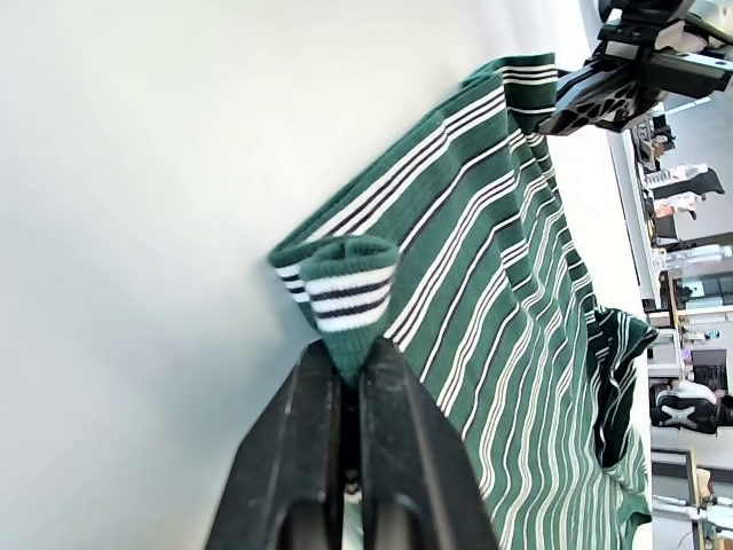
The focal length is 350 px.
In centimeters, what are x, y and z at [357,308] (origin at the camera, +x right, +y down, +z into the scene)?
(-0.1, 0.2, 7.1)

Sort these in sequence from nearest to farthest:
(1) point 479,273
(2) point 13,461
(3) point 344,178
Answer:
(2) point 13,461, (3) point 344,178, (1) point 479,273

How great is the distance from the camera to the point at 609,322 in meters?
0.37

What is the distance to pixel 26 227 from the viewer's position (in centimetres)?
6.7

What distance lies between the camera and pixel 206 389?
0.08 meters

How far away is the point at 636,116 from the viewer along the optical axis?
0.27 metres

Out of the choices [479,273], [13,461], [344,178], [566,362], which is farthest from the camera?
[566,362]

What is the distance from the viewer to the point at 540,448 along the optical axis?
8.49 inches

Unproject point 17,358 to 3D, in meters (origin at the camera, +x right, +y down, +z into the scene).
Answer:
(-0.067, 0.011, 0.067)

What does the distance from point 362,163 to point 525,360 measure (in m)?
0.15

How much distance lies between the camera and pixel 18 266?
67mm

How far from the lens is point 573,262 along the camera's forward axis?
1.126 feet

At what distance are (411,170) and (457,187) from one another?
0.04 meters

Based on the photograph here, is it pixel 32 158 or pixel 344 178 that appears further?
pixel 344 178

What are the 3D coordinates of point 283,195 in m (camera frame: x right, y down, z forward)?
(-0.023, -0.030, 0.099)

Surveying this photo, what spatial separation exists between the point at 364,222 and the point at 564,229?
274mm

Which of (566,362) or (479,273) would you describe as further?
(566,362)

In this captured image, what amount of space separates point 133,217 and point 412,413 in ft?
0.24

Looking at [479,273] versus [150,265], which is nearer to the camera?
[150,265]

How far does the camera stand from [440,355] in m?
0.14

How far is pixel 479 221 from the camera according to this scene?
173 mm

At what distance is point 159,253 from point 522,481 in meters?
0.21
